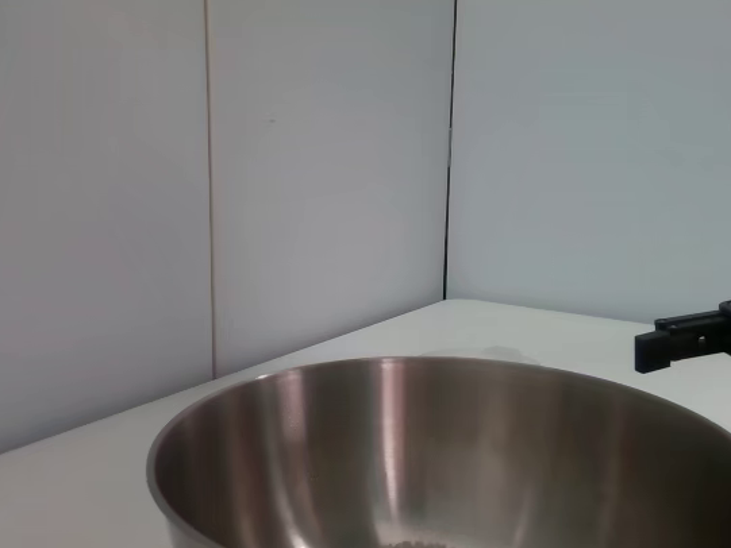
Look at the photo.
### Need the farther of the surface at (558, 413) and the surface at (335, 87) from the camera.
The surface at (335, 87).

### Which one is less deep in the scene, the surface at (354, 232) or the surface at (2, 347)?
The surface at (2, 347).

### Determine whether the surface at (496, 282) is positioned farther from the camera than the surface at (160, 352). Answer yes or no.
Yes.

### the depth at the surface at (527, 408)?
39.5 centimetres.

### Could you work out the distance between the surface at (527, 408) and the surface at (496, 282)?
56.7 centimetres.

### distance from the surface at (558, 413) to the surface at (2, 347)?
34.6 centimetres.

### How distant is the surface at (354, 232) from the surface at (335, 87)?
14.4 centimetres.

